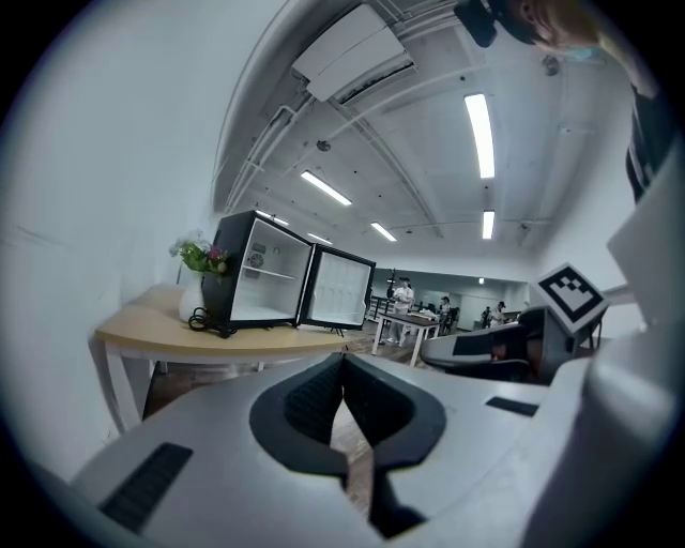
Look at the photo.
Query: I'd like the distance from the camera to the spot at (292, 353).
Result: 61 centimeters
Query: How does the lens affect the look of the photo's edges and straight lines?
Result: It is a fisheye view, with dark rounded corners and straight lines that look curved.
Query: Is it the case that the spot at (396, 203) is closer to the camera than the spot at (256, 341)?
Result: no
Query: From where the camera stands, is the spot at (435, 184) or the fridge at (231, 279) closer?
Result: the fridge at (231, 279)
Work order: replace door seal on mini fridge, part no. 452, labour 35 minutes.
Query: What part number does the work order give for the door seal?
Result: 452
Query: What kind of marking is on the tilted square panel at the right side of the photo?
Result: a black and white blocky marker pattern
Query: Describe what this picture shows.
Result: A fisheye view past a gripper's jaws shows a small open fridge and a vase of flowers on a wooden table, in a white room with people in the background.
